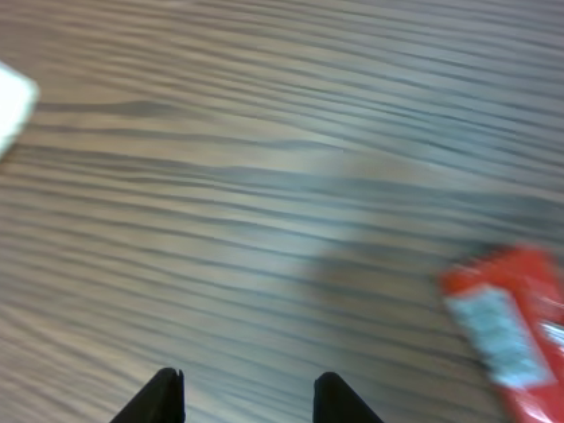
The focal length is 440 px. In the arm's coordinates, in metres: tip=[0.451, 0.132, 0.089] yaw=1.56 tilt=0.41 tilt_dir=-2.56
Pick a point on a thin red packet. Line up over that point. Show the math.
Thin red packet: at (506, 299)
Going straight down, the gripper lands at: (306, 294)
Gap right in the picture ≈ 0.071 m
Gap up in the picture ≈ 0.007 m
Picture right, in the arm's axes = (cos(yaw), sin(yaw)) = (cos(1.56), sin(1.56)) = (0.011, 1.000)
Picture up, in the arm's axes = (-sin(yaw), cos(yaw)) = (-1.000, 0.011)
Move = gap right * picture right + gap up * picture up = 0.071 * (0.011, 1.000) + 0.007 * (-1.000, 0.011) = (-0.006, 0.071) m
Goal = tip + move = (0.451, 0.132) + (-0.006, 0.071) = (0.445, 0.203) m
Distance to move = sqrt((-0.006)^2 + 0.071^2) = 0.071 m
Lined up before the move (within 0.02 m)? 0.071 >= 0.02, so no
